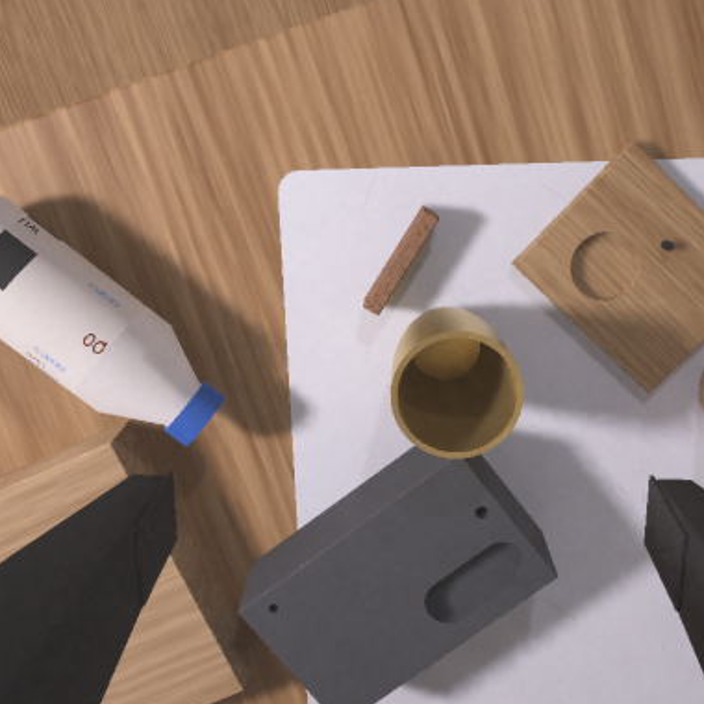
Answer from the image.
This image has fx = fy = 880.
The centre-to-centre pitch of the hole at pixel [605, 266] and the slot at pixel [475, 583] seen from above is 163 millimeters.
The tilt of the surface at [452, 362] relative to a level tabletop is 0 deg.
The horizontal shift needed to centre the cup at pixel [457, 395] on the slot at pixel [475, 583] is 108 millimeters.
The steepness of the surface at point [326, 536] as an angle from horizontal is 89 deg.
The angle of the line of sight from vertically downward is 16 deg.
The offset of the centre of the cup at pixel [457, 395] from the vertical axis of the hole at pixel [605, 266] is 89 millimeters.
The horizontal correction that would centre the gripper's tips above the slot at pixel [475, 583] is 167 millimeters.
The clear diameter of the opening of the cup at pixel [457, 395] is 51 millimeters.
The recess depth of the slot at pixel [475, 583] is 9 millimeters.
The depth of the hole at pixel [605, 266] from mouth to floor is 6 millimeters.
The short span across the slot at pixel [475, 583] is 23 millimeters.
